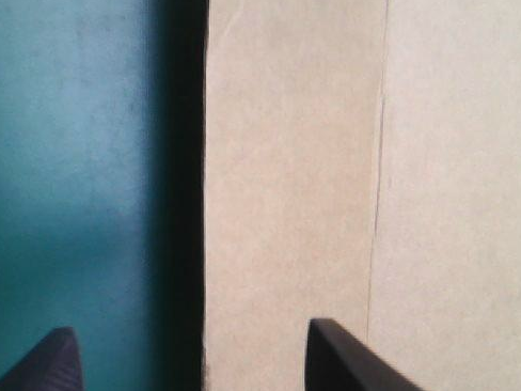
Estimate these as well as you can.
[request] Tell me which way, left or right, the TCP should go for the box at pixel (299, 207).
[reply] right
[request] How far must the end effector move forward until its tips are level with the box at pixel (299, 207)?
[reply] ~11.5 cm
